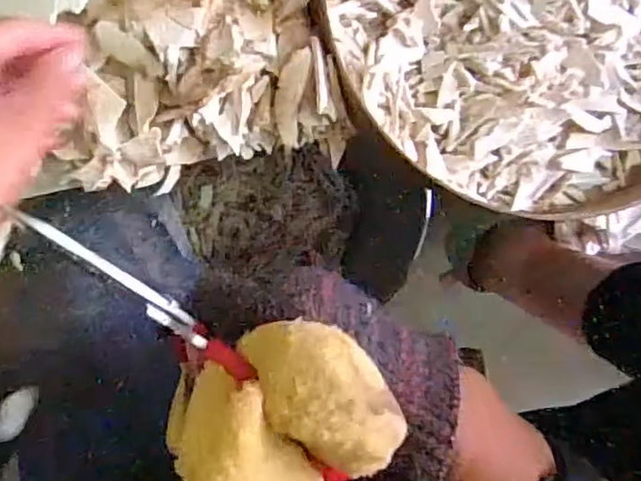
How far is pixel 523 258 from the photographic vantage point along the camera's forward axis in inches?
21.91

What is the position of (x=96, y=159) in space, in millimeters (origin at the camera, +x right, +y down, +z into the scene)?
(-138, -51, 364)

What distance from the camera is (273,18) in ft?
1.206

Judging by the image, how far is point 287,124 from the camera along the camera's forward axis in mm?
378

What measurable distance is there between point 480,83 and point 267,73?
0.140 meters

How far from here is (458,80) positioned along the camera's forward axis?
40.2 centimetres

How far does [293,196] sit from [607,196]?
18.44 inches

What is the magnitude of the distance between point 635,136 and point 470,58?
0.128 metres

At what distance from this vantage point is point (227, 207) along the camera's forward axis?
844 mm

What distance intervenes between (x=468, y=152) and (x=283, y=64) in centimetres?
13.4

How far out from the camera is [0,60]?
0.259m

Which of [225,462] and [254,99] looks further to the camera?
[254,99]

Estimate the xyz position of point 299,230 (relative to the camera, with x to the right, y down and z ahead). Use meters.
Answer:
(-0.030, -0.018, 0.837)

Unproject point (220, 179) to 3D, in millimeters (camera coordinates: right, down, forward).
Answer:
(-142, -89, 852)

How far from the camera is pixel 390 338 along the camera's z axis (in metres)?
0.288

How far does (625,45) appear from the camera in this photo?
16.68 inches

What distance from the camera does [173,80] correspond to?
0.353 metres

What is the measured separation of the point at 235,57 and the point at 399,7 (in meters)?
0.125

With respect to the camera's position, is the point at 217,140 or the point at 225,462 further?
the point at 217,140

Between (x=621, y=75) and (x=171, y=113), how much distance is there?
30.7cm

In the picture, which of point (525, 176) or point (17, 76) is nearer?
point (17, 76)

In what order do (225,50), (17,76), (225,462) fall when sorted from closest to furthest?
1. (225,462)
2. (17,76)
3. (225,50)

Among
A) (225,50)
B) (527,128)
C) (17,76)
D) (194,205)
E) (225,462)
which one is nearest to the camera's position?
(225,462)
